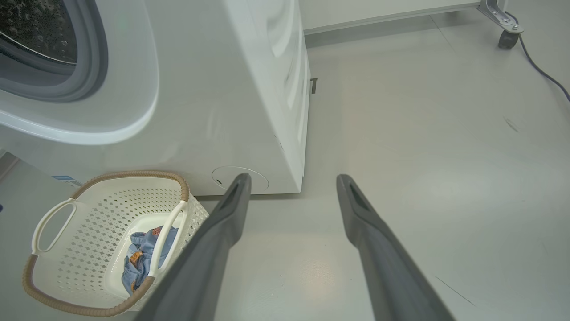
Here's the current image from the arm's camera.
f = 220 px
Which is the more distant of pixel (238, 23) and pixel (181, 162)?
It's pixel (181, 162).
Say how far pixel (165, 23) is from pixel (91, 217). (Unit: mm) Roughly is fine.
Roughly 460 mm in a straight line.
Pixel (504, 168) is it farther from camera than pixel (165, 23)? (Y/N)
Y.
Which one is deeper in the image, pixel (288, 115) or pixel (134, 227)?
Pixel (134, 227).
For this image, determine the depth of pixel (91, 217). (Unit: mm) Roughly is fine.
Estimated at 464 mm.
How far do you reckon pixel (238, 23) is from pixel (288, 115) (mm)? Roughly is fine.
~186 mm
